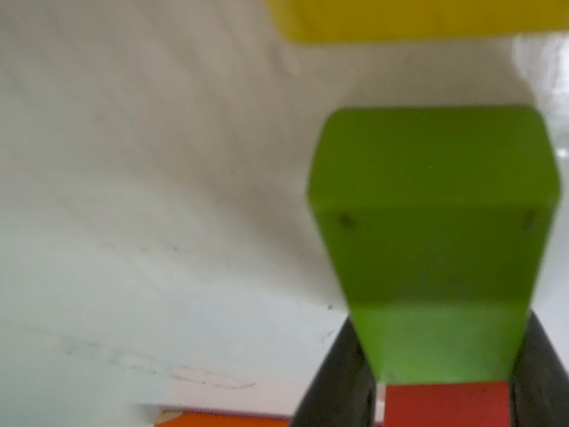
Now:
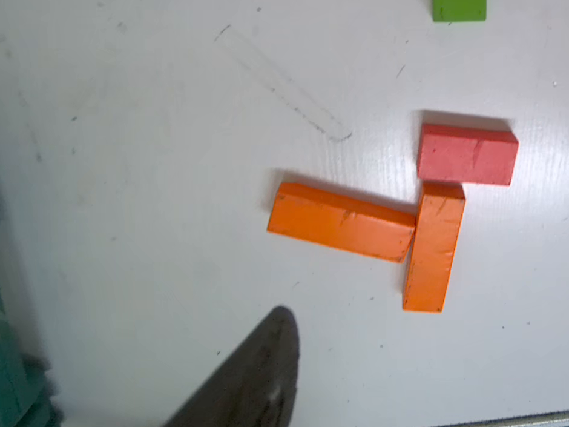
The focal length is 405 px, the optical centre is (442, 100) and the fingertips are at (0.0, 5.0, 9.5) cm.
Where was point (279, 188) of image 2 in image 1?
[158, 418]
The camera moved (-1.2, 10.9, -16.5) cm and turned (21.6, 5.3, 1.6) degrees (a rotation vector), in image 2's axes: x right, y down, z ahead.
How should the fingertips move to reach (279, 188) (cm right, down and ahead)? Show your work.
Same point in image 1: (158, 418)
Lens distortion: small
Corrected for the turn = (158, 418) rotated by (-21.6, -5.3, -1.6) degrees = (-88, 884)
Shift in y = 884 − 188 = 696 px
Pixels from centre = 884 − 100 = 784 px
Depth = (focal length × move down − pixels from centre × move ahead) / shift = (405 × 10.9 − 784 × (-16.5)) / 696 = (4414.5 − (-12936)) / 696 = 17350.5 / 696 = 24.9 cm
Right of the camera ≈ -10.0 cm
Down from the camera ≈ 5.0 cm
From the fingertips = (right, down, depth) − fingertips = (-10.0, 5.0, 24.9) − (0.0, 5.0, 9.5) = (-10.0, 0.0, 15.4) cm
Between the fingers? no
